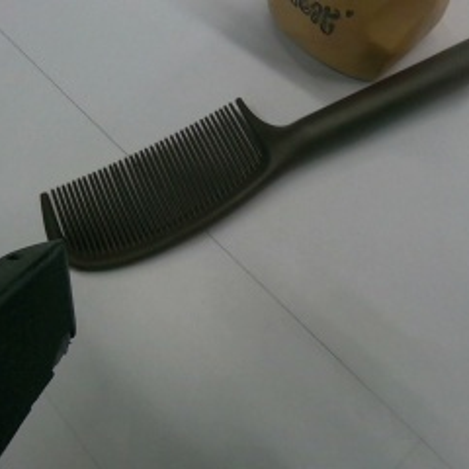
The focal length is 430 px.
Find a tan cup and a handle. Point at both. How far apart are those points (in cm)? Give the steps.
Tan cup: at (356, 34), depth ~ 17.6 cm
Handle: at (464, 63), depth ~ 18.3 cm
Difference in the image plane ~ 4.9 cm
Depth difference = 18.3 - 17.6 = 0.7 cm
Distance = sqrt(difference in the image plane**2 + depth difference**2) = sqrt(4.9**2 + 0.7**2) = 4.9 cm
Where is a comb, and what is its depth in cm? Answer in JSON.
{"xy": [131, 208], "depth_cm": 19.0}
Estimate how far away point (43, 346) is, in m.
0.080
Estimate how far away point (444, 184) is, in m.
0.184
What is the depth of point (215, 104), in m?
0.208
